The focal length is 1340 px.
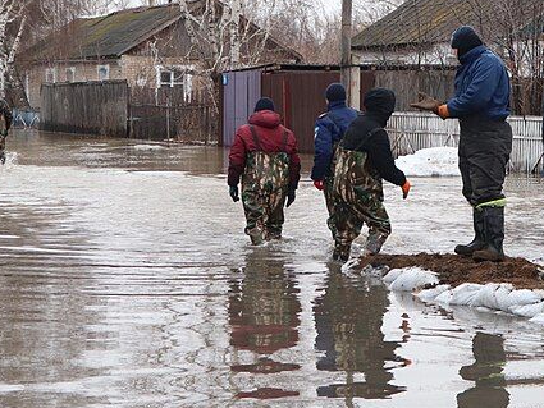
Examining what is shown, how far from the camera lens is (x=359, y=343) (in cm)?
780

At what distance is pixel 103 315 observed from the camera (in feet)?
28.5

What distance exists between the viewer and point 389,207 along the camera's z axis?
17.3 meters

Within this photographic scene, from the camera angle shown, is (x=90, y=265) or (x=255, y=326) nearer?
(x=255, y=326)

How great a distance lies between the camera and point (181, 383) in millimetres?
6610

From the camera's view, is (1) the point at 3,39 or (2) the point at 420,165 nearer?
(2) the point at 420,165

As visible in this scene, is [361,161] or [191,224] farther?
[191,224]

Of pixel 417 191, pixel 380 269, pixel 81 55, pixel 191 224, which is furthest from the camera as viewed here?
pixel 81 55

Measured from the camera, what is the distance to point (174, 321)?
27.8ft

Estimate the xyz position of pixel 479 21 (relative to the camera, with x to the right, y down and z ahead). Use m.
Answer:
(4.48, -3.96, 29.00)

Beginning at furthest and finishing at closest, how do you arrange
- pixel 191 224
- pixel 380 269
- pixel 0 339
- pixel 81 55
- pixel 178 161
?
pixel 81 55
pixel 178 161
pixel 191 224
pixel 380 269
pixel 0 339

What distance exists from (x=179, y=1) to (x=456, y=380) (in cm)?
3238

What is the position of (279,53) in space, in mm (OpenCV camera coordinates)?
(303, -5918, 52271)

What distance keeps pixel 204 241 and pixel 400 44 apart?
23076mm

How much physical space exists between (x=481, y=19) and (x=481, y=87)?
18814 mm

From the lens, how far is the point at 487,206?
10.4m

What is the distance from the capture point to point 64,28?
55856 millimetres

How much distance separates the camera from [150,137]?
4375 cm

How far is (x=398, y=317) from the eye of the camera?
8.80 metres

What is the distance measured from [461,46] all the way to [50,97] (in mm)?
46972

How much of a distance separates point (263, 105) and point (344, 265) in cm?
246

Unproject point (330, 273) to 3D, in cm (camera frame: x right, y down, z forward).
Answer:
(48, 57, 1105)

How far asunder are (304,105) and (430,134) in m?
4.87
